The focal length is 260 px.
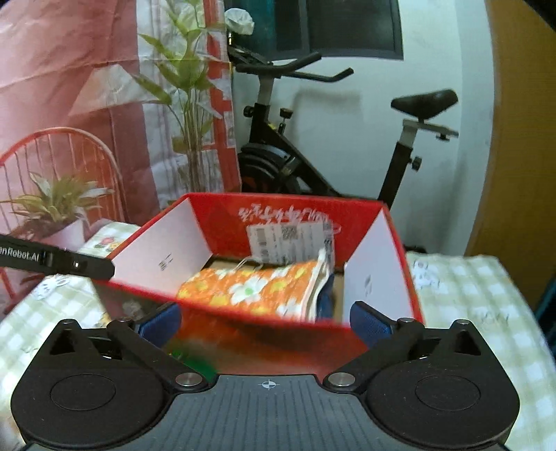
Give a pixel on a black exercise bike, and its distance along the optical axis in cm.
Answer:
[300,163], 101.1 cm

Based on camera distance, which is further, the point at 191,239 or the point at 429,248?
the point at 429,248

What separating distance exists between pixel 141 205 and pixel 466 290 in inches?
32.86

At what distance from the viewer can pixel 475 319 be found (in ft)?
0.925

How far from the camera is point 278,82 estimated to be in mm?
1148

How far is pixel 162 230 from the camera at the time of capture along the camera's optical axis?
0.341 m

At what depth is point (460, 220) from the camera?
29.73 inches

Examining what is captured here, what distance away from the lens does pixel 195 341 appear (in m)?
0.209

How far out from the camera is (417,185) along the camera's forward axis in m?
1.026

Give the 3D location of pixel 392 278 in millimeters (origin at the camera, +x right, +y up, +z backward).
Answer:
(121, -34, -228)

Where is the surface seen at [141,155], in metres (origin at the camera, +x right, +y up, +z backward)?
(-0.363, 0.255, -0.664)

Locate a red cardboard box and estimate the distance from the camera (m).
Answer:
(292, 212), 0.371 m

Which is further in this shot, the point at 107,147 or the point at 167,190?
the point at 167,190

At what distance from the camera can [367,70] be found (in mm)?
907

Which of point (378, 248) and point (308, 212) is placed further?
point (308, 212)

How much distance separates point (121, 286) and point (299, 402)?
20.6 centimetres

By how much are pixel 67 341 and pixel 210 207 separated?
34.9 cm

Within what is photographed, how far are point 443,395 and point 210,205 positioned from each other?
39.3 centimetres

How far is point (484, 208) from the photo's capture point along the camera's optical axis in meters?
0.455

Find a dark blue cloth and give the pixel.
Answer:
(325, 302)
